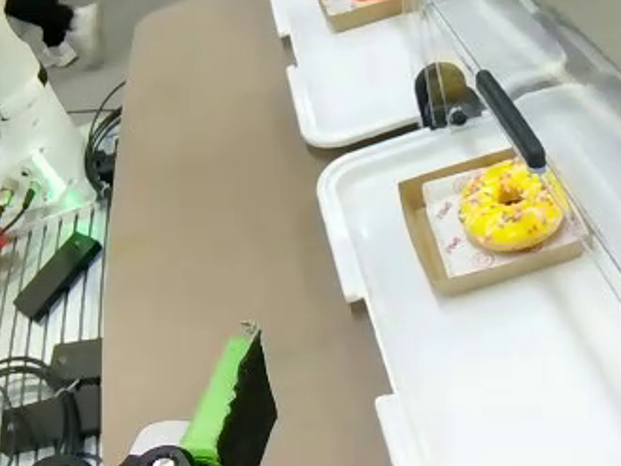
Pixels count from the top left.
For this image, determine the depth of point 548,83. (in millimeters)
411

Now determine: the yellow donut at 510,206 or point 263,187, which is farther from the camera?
point 263,187

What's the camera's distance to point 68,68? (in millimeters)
3064

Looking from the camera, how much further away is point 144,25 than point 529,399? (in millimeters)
667

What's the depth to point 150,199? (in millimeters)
778

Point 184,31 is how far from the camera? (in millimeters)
1066

